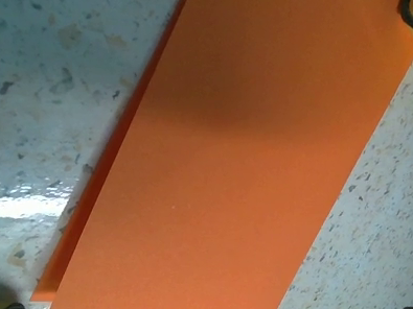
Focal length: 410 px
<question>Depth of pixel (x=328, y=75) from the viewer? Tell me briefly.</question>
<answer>Estimated at 12.0 cm.</answer>
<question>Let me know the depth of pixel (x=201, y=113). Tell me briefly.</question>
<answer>About 10.0 cm.</answer>
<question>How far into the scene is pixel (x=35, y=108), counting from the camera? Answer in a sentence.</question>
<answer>Its depth is about 7.5 cm.</answer>
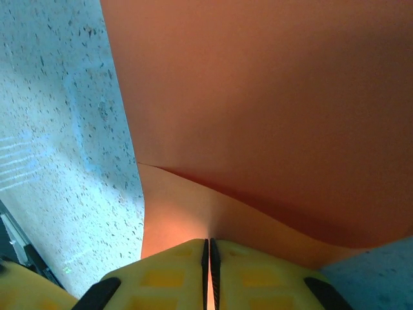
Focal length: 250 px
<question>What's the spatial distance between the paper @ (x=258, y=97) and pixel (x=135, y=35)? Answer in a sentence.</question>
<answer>It comes to 5.0 cm.</answer>
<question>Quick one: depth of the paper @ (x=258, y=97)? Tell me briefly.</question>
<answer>Maybe 6.2 cm.</answer>
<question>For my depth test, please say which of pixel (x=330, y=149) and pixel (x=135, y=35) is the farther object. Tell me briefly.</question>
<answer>Pixel (x=135, y=35), I'd say.</answer>
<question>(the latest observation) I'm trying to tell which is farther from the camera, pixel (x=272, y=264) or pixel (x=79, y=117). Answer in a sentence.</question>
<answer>Pixel (x=79, y=117) lies farther out.</answer>
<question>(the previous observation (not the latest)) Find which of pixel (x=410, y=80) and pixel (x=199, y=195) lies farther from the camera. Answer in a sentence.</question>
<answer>Pixel (x=410, y=80) lies farther out.</answer>
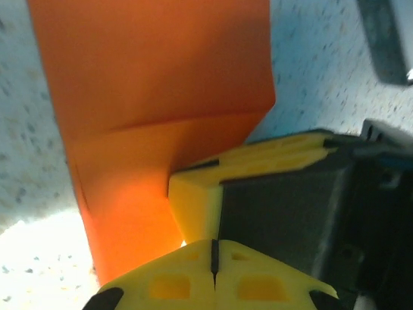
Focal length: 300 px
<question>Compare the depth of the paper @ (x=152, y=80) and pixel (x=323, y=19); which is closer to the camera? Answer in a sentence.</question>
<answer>The closer one is the paper @ (x=152, y=80).</answer>
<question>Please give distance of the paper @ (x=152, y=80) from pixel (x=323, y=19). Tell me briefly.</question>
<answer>approx 10.1 cm</answer>
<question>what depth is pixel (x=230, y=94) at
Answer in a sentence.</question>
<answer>It's 13.1 cm away.</answer>
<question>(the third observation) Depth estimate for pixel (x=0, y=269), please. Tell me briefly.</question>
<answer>Around 10.0 cm.</answer>
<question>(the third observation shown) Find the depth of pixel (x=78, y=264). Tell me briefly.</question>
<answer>Roughly 11.5 cm.</answer>
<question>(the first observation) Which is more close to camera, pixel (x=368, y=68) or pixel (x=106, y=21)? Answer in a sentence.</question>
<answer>Pixel (x=106, y=21) is in front.</answer>
